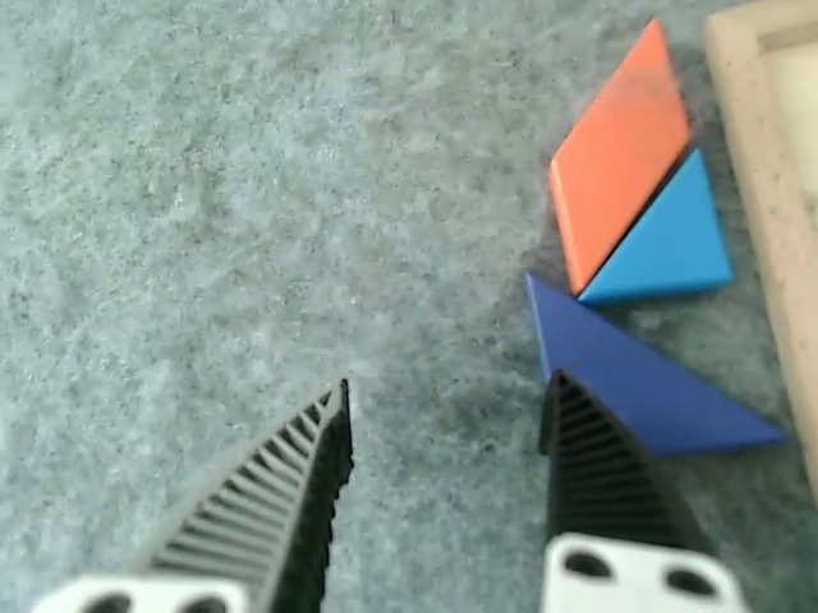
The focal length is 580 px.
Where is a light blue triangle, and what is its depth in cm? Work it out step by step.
Location: (666, 236)
Opposite edges: (635, 222), (719, 285)
Apparent span = sqrt((719 - 635)**2 + (285 - 222)**2) = 105 px
True span ~ 2.4 cm
Depth = focal length * true span / apparent span = 580 * 2.4 / 105 = 13.3 cm
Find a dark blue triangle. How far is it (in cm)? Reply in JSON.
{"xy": [647, 385], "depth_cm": 13.0}
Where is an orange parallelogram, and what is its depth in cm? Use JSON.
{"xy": [621, 155], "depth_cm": 14.5}
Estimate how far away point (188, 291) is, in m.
0.176
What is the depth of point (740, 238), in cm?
14.1
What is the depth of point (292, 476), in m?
0.097
